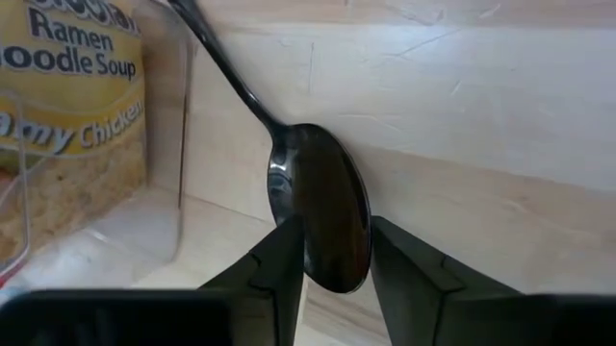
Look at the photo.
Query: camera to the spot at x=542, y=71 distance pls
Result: 9.2 centimetres, roughly.
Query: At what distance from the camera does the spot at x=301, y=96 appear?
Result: Approximately 12.9 centimetres.
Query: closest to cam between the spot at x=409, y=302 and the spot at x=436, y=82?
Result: The nearer one is the spot at x=409, y=302.
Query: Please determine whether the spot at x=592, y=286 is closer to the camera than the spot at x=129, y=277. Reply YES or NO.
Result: YES
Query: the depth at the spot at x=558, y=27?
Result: Estimated at 8.9 centimetres.
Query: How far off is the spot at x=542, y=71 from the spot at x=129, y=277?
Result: Approximately 24.2 centimetres.
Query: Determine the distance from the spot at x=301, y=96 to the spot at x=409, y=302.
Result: ~8.8 centimetres
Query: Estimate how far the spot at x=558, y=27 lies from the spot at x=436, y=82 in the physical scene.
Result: Around 3.4 centimetres.
